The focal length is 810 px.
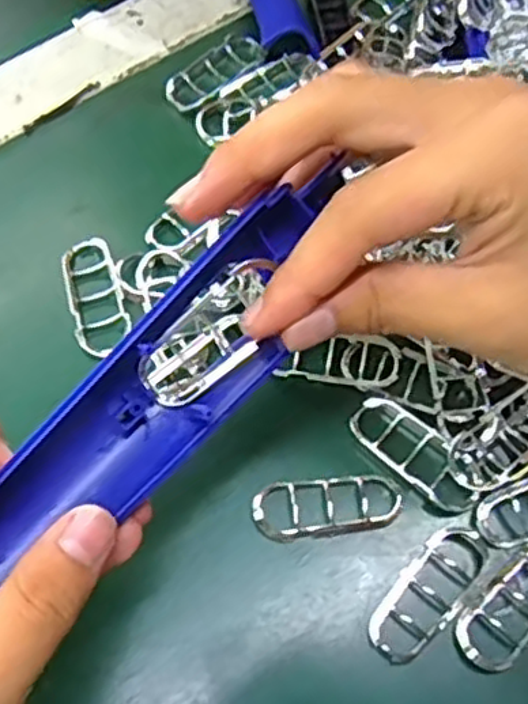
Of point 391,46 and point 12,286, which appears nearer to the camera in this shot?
point 12,286

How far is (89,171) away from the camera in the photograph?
0.356m

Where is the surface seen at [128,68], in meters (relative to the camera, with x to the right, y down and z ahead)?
(-0.063, -0.132, 0.380)

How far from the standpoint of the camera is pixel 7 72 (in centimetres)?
37.6

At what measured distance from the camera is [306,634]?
0.282 meters

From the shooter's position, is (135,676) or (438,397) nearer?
(135,676)

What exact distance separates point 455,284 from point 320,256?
0.123ft

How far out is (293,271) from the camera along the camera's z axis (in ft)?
0.721

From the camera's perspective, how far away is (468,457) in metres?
0.303

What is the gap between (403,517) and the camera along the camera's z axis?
298 millimetres

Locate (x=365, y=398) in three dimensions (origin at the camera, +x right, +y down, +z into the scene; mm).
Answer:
(38, 18, 312)

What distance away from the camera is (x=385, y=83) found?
219 millimetres

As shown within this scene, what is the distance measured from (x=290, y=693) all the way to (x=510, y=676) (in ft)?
0.245

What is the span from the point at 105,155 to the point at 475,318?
20.1 cm

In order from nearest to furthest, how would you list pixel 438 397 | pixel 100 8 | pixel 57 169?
pixel 438 397
pixel 57 169
pixel 100 8

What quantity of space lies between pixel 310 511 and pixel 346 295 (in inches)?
3.83

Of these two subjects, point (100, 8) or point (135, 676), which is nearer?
point (135, 676)

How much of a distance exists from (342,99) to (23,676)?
0.166m

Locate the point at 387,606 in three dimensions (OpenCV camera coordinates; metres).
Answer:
(0.042, 0.088, 0.281)

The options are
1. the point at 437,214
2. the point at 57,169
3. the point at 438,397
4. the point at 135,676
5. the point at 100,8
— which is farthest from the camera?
the point at 100,8

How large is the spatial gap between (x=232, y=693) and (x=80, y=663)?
5.3 centimetres

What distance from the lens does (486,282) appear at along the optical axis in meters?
0.221

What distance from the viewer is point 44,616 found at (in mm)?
193
